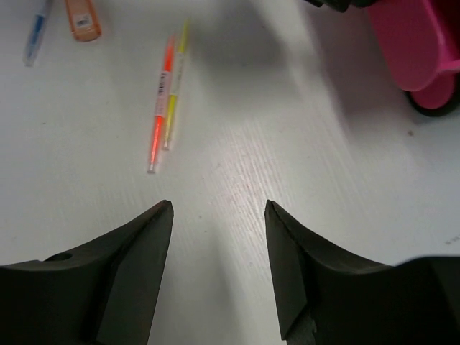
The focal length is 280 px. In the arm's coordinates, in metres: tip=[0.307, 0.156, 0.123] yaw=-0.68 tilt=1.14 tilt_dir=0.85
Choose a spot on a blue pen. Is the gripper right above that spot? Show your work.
Blue pen: at (34, 41)
Going straight down, the gripper lands at: (213, 224)
Offset right in the picture ≈ -0.188 m
Offset up in the picture ≈ 0.181 m
Picture right, in the arm's axes = (cos(yaw), sin(yaw)) = (cos(-0.68), sin(-0.68)) = (0.778, -0.629)
Picture up, in the arm's axes = (-sin(yaw), cos(yaw)) = (0.629, 0.778)
Move = offset right × picture right + offset up × picture up = -0.188 × (0.778, -0.629) + 0.181 × (0.629, 0.778) = (-0.032, 0.259) m
Goal = tip + move = (0.307, 0.156) + (-0.032, 0.259) = (0.275, 0.415) m
Length of the move = √((-0.032)² + 0.259²) = 0.261 m
Lined up (within 0.02 m)? 0.261 ≥ 0.02, so no
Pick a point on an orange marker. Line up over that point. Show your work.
Orange marker: at (165, 78)
Going straight down, the gripper lands at: (213, 224)
Offset right in the picture ≈ -0.052 m
Offset up in the picture ≈ 0.144 m
Picture right, in the arm's axes = (cos(yaw), sin(yaw)) = (cos(-0.68), sin(-0.68)) = (0.778, -0.629)
Picture up, in the arm's axes = (-sin(yaw), cos(yaw)) = (0.629, 0.778)
Move = offset right × picture right + offset up × picture up = -0.052 × (0.778, -0.629) + 0.144 × (0.629, 0.778) = (0.050, 0.145) m
Goal = tip + move = (0.307, 0.156) + (0.050, 0.145) = (0.357, 0.301) m
Length of the move = √(0.050² + 0.145²) = 0.153 m
Already lined up (within 0.02 m)? 0.153 ≥ 0.02, so no
